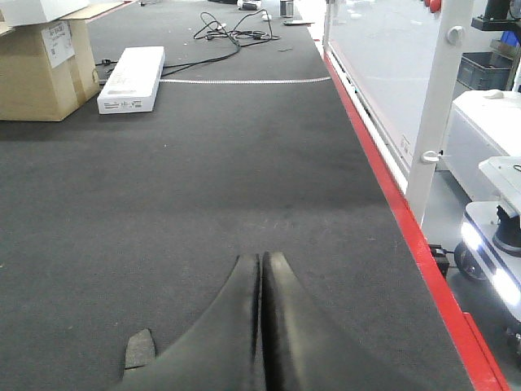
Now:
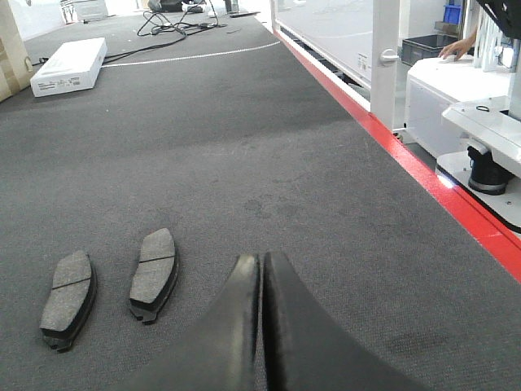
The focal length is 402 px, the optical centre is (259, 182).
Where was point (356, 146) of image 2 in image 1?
[386, 243]
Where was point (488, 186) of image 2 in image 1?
[511, 247]
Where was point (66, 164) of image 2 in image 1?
[130, 212]
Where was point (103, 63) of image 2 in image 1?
[161, 76]
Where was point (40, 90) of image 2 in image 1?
[105, 108]
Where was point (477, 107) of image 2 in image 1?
[514, 166]
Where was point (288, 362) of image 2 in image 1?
on the gripper
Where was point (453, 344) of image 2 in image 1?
out of view
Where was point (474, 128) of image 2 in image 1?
[506, 189]
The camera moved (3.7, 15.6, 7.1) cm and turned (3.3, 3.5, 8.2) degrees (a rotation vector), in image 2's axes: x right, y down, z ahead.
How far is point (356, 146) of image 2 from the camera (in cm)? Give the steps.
Same point in image 1: (386, 243)
Lens distortion: small
Without the rotation = (386, 243) rotated by (-3.3, -3.5, -8.2) degrees = (369, 249)
Parallax in y = 249 − 146 = 103 px
Pixels from centre = 249 − 182 = 67 px
Depth = (focal length × move down − pixels from centre × move ahead) ÷ parallax = (402 × 15.6 − 67 × 7.1) ÷ 103 = (6271.2 − 475.7) ÷ 103 = 5795.5 ÷ 103 = 56.3 cm
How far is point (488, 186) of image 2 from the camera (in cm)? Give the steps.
Same point in image 1: (511, 247)
Lens distortion: small
Without the rotation = (511, 247) rotated by (-3.3, -3.5, -8.2) degrees = (488, 234)
Parallax in y = 234 − 186 = 48 px
Pixels from centre = 234 − 182 = 52 px
Depth = (focal length × move down − pixels from centre × move ahead) ÷ parallax = (402 × 15.6 − 52 × 7.1) ÷ 48 = (6271.2 − 369.2) ÷ 48 = 5902 ÷ 48 = 123.0 cm
